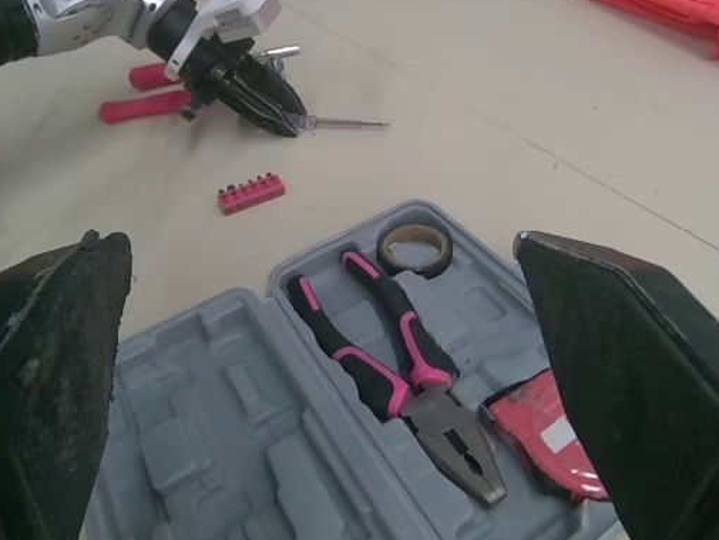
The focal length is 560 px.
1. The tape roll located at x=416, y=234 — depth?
34.7 centimetres.
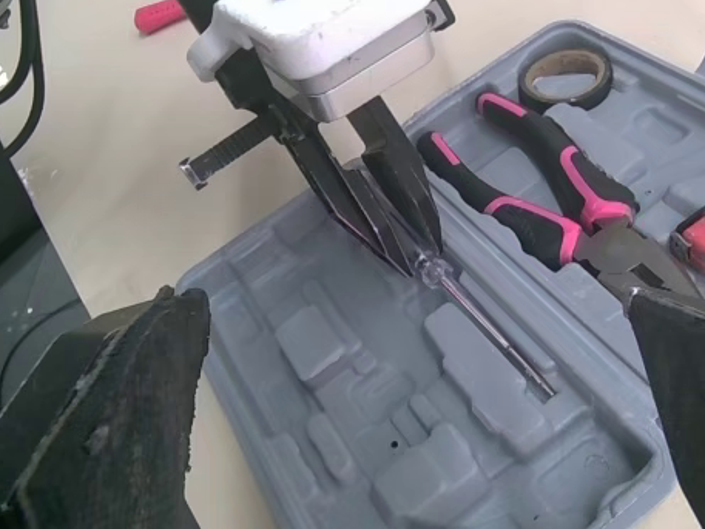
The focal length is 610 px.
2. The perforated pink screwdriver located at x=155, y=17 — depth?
46.8 centimetres.
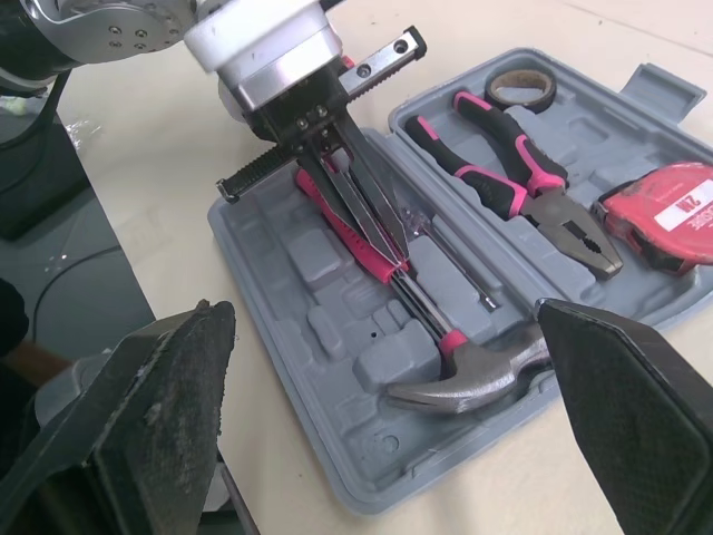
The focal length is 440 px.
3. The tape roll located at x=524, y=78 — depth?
30.2 centimetres.
